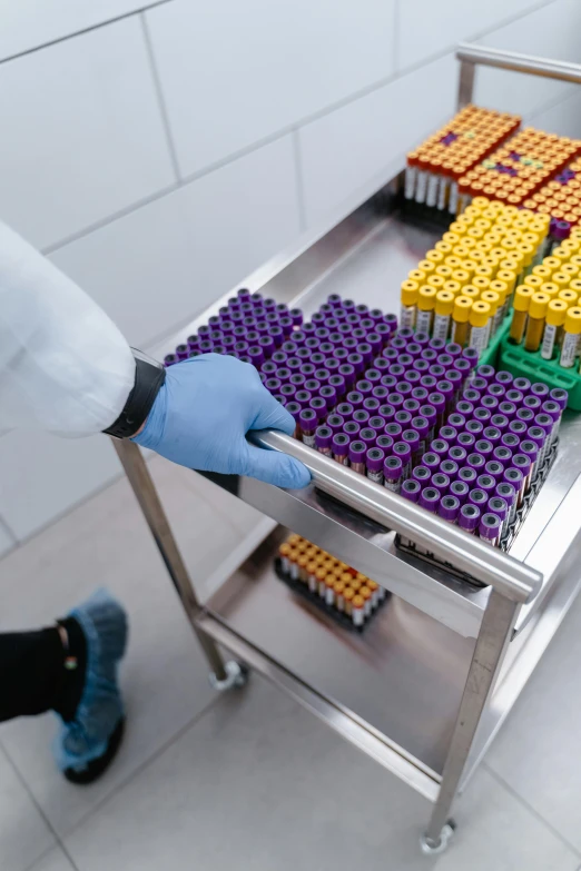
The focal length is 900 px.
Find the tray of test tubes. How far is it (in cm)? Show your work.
Pixel: (328, 583)
Endpoints: (278, 548), (375, 614)
Size in pixels = sqrt((375 - 278)^2 + (614 - 548)^2) = 117 px
Actual size: about 17.1 cm
Depth = focal length * actual size / size in pixels = 900 * 17.1 / 117 = 131.5 cm
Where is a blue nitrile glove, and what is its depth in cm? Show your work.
Pixel: (219, 421)
Endpoints: (161, 389), (308, 472)
Size in pixels = sqrt((308 - 161)^2 + (472 - 389)^2) = 169 px
Actual size: about 17.1 cm
Depth = focal length * actual size / size in pixels = 900 * 17.1 / 169 = 91.1 cm
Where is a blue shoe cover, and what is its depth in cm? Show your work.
Pixel: (96, 683)
Endpoints: (80, 770), (109, 594)
Size in pixels = sqrt((109 - 80)^2 + (770 - 594)^2) = 178 px
Actual size: about 26.0 cm
Depth = focal length * actual size / size in pixels = 900 * 26.0 / 178 = 131.5 cm
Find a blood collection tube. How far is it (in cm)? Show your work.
Pixel: (535, 320)
Endpoints: (530, 350), (541, 293)
Size in pixels = sqrt((541 - 530)^2 + (350 - 293)^2) = 58 px
Actual size: about 6.8 cm
Depth = focal length * actual size / size in pixels = 900 * 6.8 / 58 = 105.5 cm
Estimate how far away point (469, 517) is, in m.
0.852
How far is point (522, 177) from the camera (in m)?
1.258
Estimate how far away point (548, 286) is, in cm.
104.7
